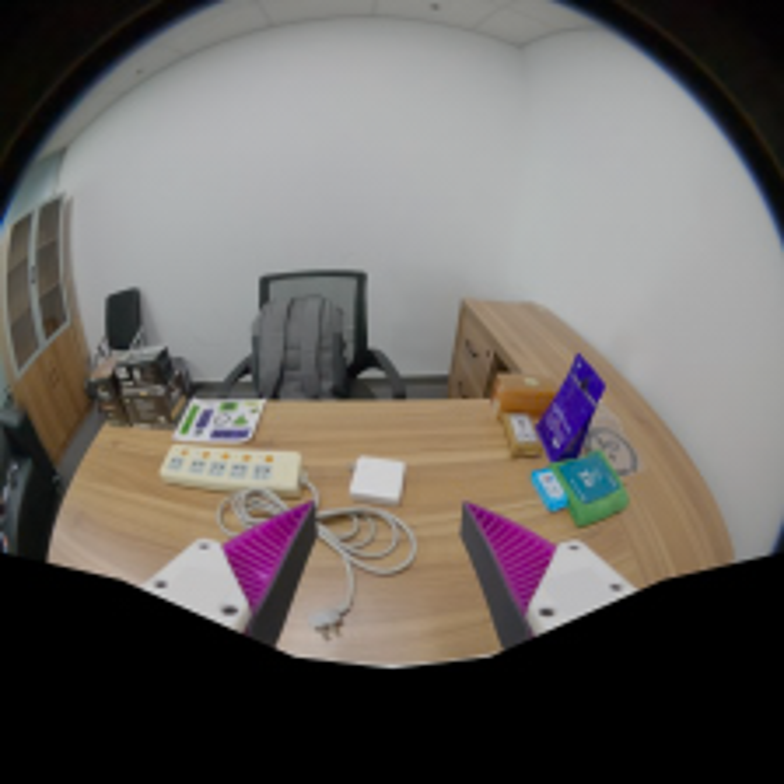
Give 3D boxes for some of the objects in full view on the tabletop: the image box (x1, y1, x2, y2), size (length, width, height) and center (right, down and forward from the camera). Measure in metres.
blue small box: [532, 469, 567, 511], [0.080, 0.045, 0.024], [0.272, 0.173, 0.464] m

